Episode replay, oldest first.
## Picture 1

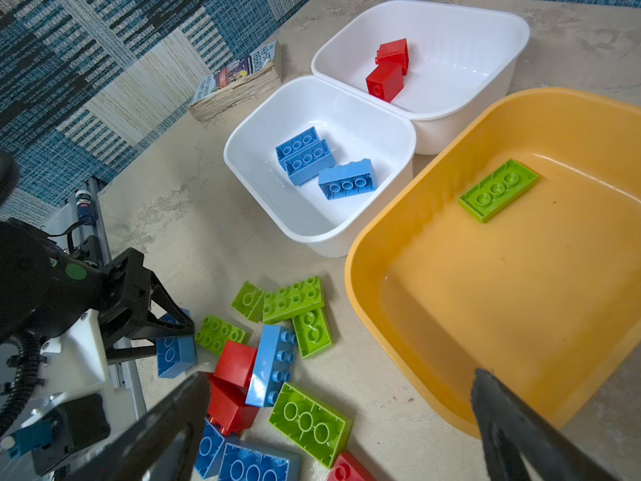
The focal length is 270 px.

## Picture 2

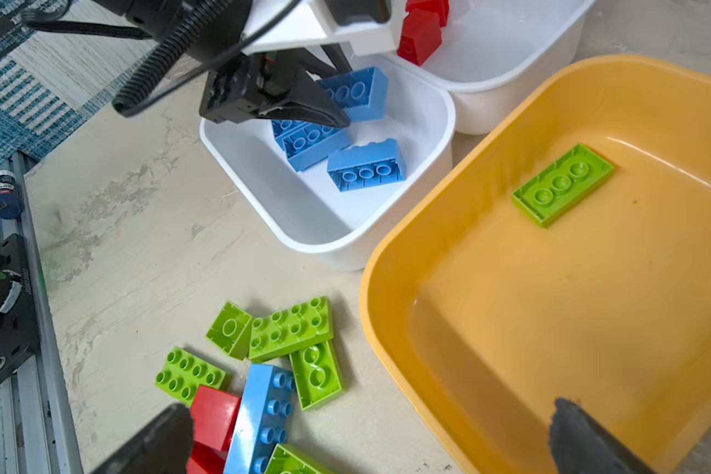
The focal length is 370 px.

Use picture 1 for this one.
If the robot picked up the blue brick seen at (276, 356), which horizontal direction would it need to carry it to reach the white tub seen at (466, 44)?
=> right
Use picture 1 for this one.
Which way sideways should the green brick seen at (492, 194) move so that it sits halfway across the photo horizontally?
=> left
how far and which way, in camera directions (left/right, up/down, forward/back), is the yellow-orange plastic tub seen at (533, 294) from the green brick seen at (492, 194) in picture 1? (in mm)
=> right by 12 mm; down by 82 mm; back by 37 mm
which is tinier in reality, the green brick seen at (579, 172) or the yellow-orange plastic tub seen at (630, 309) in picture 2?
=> the green brick
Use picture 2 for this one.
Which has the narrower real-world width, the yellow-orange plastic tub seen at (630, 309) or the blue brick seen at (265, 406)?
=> the blue brick
